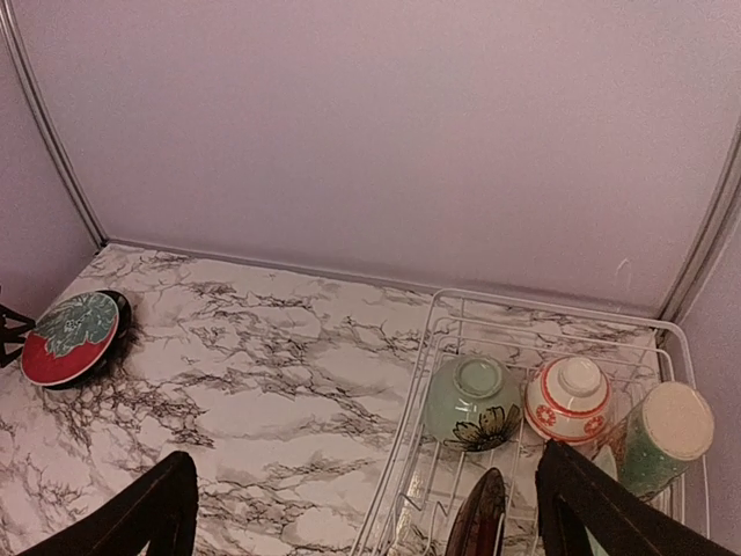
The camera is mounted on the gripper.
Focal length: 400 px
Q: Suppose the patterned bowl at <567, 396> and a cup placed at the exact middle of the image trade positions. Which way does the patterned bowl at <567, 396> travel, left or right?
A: left
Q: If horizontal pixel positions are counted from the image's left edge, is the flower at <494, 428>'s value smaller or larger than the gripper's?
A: larger
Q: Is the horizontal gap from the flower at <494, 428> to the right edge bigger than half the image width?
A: no
